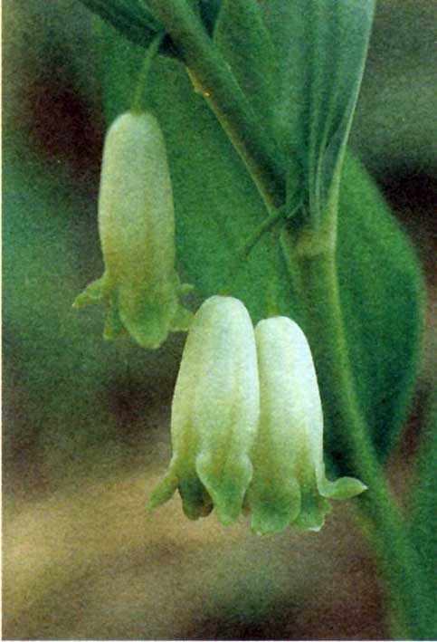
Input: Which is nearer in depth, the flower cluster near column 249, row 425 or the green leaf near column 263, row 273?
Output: The flower cluster
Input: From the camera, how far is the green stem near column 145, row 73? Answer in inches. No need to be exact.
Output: About 5 inches
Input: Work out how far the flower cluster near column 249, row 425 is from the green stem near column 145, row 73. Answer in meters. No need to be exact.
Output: About 0.03 meters
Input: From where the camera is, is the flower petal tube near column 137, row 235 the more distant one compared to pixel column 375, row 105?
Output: No
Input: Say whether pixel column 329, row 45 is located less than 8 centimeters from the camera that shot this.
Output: No
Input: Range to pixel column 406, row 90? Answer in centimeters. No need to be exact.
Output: About 15 centimeters
